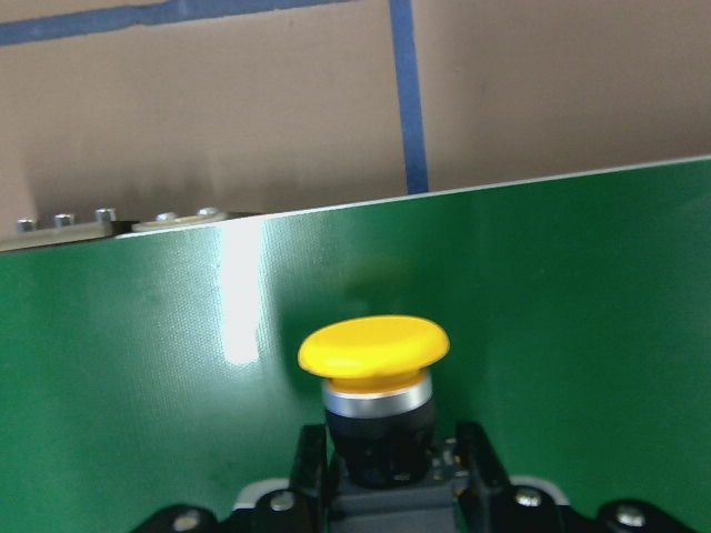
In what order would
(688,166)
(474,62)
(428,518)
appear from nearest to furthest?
(428,518) → (688,166) → (474,62)

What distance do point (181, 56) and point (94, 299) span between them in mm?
123

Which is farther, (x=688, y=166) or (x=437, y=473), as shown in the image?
(x=688, y=166)

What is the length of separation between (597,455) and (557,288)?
6.3 centimetres

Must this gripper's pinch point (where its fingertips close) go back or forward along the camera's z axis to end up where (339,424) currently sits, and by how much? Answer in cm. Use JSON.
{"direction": "back", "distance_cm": 2.4}

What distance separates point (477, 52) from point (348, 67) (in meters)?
0.059

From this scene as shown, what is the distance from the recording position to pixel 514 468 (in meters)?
0.184

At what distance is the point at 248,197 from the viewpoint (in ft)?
0.800

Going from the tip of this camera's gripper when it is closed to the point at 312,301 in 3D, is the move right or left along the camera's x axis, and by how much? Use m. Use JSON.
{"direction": "left", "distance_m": 0.028}

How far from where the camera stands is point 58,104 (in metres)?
0.239

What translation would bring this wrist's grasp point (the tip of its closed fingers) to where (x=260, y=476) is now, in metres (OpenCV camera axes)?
(-0.048, 0.018, 0.026)

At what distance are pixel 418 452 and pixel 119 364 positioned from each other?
0.367 feet

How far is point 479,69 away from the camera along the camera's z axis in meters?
0.237

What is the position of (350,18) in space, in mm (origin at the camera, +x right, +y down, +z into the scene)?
(-4, -114, 235)

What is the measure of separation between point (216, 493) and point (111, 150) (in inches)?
6.35

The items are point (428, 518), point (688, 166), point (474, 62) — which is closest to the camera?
point (428, 518)

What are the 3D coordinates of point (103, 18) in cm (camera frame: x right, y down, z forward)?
(-11.7, -11.5, 23.5)

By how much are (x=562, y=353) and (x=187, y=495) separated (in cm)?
14.4

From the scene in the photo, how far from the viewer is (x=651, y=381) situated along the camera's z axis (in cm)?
18.1

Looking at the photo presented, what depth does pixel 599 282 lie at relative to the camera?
17.8cm

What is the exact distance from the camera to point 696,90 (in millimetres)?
237

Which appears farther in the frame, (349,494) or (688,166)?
(688,166)

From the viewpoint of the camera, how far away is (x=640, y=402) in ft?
0.597

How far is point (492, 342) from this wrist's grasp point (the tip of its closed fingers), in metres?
0.051

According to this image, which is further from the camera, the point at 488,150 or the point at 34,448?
the point at 488,150

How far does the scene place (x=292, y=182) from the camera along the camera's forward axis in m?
0.243

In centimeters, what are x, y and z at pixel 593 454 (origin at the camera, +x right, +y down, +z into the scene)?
(8.4, 6.6, 18.4)
